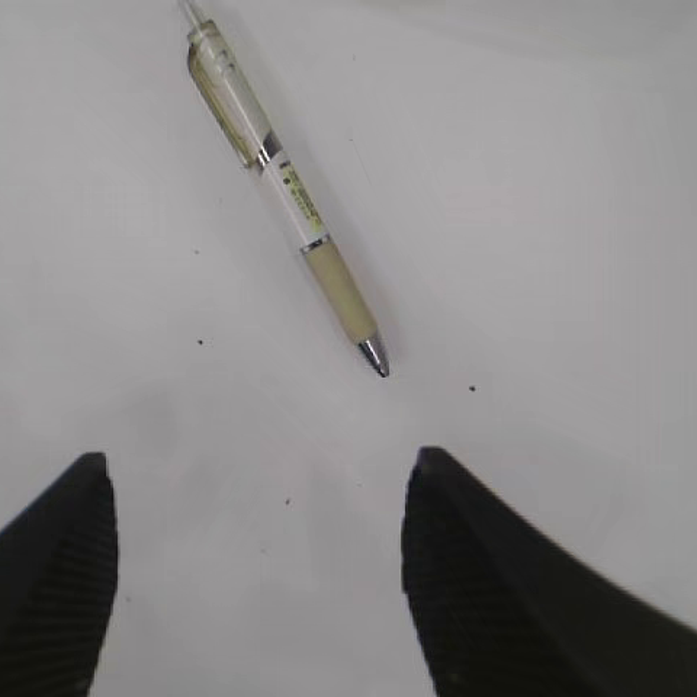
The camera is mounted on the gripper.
Q: Sideways adjustment for the beige grip near (325,262)? (Unit: mm) Leave out the unit. Positive means right.
A: 27
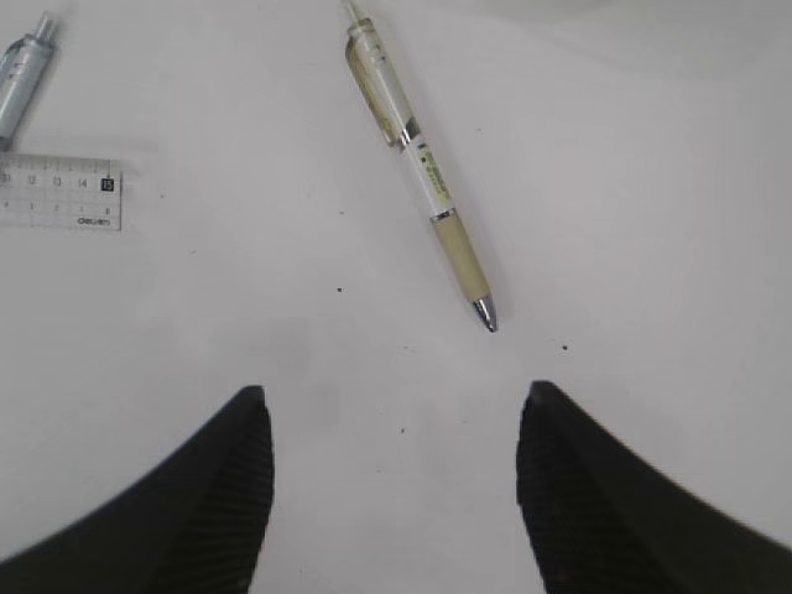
Q: Sideways adjustment for the ruler near (56,192)? (Unit: mm) Leave out the unit. Count right as positive.
A: -136
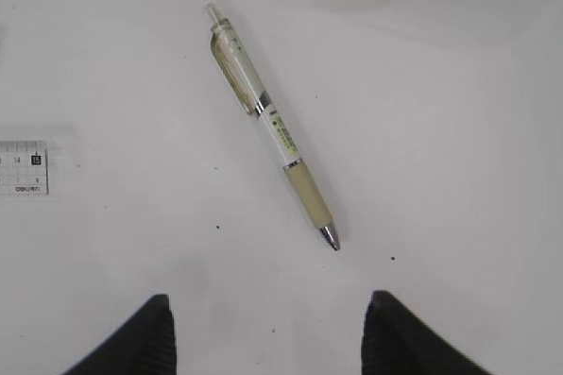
Q: Sideways adjustment for the beige grip near (299,175)? (Unit: mm) Leave out the unit. Positive means right.
A: 20
